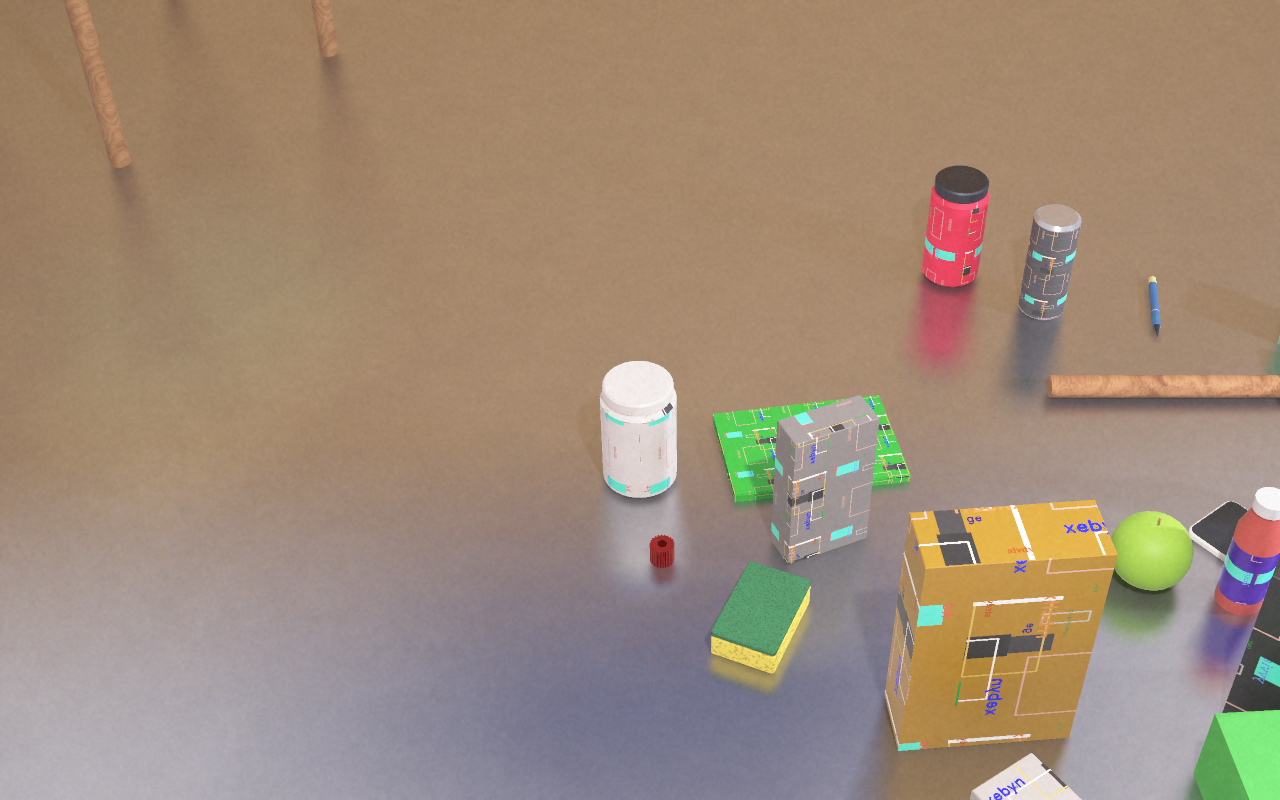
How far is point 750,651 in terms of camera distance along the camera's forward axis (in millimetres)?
1461

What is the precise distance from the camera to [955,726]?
1385 mm

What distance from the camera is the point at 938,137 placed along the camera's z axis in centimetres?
215.6

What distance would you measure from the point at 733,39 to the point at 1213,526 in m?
1.117

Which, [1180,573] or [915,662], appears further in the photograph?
[1180,573]

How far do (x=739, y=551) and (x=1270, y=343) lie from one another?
2.300 feet

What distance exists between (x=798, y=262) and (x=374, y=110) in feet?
2.246

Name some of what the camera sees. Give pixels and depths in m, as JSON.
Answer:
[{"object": "sponge", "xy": [760, 617], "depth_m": 1.481}, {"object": "box", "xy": [996, 622], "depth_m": 1.295}]

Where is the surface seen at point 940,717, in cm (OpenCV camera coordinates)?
(26.2, 27.7, 137.5)

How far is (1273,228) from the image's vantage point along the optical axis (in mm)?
1984

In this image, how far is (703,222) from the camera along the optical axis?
2016 millimetres

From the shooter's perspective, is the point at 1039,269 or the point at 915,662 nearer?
the point at 915,662

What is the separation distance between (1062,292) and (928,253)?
16.5cm

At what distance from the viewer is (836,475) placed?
4.972ft

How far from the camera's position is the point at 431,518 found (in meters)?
1.630

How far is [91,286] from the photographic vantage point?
76.33 inches

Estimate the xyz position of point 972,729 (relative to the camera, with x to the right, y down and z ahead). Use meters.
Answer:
(0.293, 0.291, 1.390)

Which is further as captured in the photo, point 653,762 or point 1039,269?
point 1039,269
